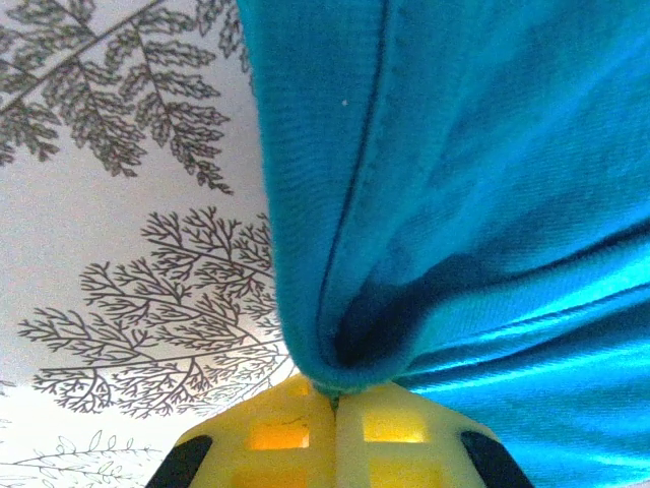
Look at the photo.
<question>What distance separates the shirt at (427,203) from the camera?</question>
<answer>I'd estimate 0.072 meters.</answer>
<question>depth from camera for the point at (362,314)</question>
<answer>0.082 meters or so.</answer>
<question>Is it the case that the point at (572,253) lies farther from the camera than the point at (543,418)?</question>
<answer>No</answer>
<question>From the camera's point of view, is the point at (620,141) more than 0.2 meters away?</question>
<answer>No</answer>
